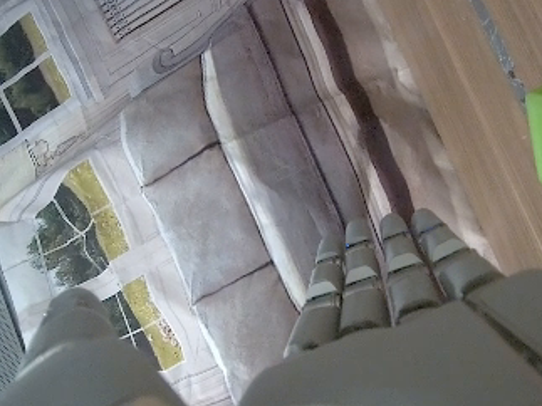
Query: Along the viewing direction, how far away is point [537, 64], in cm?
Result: About 27 cm.
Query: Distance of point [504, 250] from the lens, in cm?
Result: Around 47 cm.
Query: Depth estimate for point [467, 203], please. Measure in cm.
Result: Roughly 54 cm.
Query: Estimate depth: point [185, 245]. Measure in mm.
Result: 610 mm or so.
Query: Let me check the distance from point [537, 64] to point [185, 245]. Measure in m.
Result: Around 0.50 m, point to point.
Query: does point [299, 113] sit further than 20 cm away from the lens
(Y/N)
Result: Y
